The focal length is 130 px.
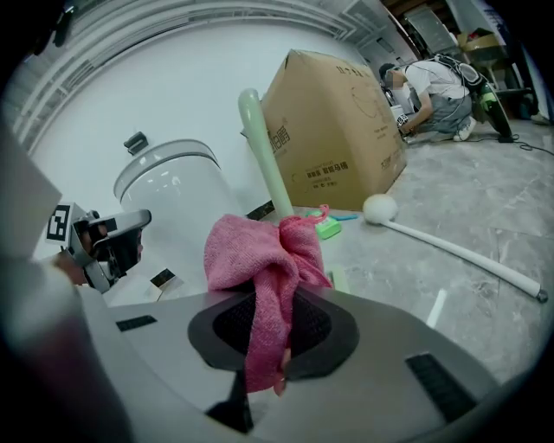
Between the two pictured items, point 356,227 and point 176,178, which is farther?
point 356,227

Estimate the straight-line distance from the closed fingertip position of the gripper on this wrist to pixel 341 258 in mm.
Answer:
294

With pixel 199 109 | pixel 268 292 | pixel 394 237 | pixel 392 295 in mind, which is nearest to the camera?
pixel 268 292

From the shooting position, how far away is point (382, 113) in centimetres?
39.8

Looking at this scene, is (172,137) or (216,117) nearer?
(172,137)

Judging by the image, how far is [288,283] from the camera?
0.300 feet

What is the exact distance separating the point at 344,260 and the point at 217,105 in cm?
138.7

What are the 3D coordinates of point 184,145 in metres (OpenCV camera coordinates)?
(-0.242, -0.185, 0.266)

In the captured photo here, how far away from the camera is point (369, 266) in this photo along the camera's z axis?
0.867 ft

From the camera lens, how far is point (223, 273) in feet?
0.245

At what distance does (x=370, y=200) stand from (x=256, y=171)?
2.968 ft

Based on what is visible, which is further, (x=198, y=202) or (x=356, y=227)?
(x=356, y=227)

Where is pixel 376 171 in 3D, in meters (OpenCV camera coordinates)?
(0.358, -0.174, 0.412)

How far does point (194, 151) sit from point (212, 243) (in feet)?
1.103

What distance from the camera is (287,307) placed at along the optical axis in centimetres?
9.0

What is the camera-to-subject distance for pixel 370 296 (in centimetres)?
20.5

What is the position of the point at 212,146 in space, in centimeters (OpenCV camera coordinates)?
(-52.9, -56.4, 89.0)

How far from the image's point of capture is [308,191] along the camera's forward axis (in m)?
0.690

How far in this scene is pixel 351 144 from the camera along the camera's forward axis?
369 mm

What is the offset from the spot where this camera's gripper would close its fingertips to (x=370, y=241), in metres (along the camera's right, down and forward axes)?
(0.258, 0.012, 0.216)

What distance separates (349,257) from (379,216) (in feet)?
0.483

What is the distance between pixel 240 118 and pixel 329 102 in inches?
36.33

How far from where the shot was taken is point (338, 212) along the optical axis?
56.1cm

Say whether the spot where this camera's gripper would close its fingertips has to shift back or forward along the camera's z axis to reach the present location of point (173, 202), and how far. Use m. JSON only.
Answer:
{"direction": "forward", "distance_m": 0.141}

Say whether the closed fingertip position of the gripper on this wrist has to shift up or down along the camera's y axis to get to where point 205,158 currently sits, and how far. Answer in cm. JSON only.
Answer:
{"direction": "up", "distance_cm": 22.8}

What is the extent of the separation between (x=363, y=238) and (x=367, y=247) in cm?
4.1

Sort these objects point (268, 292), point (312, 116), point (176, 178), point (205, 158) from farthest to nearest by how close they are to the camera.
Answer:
1. point (312, 116)
2. point (205, 158)
3. point (176, 178)
4. point (268, 292)
